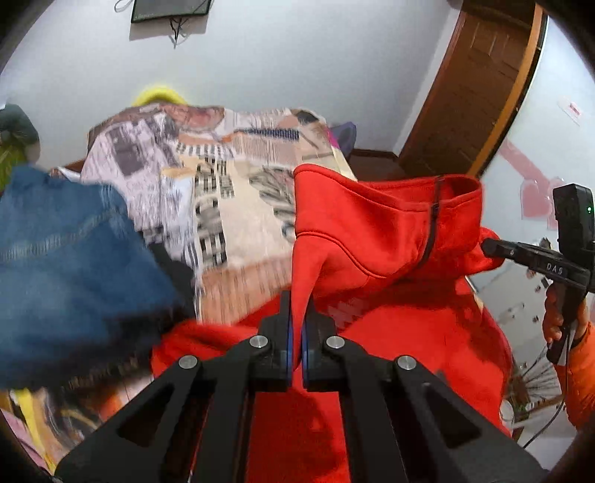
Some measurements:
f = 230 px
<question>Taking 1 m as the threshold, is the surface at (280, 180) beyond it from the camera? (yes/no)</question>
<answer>no</answer>
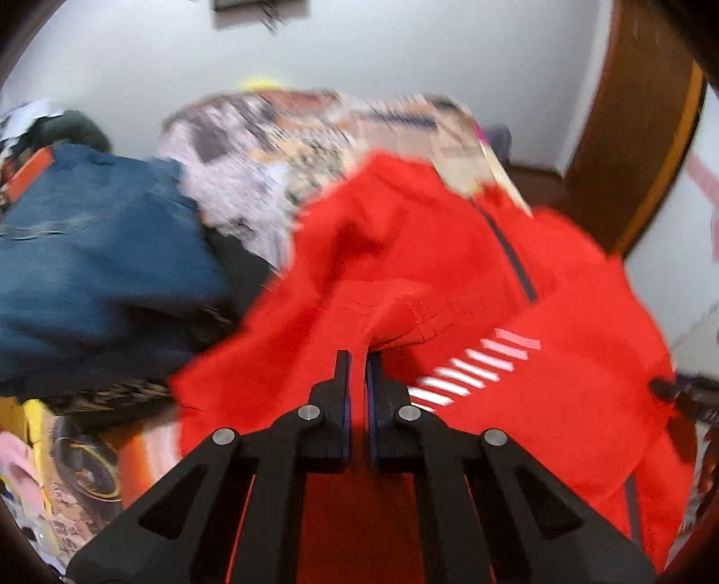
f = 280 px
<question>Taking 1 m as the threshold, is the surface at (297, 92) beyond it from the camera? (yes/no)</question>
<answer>no</answer>
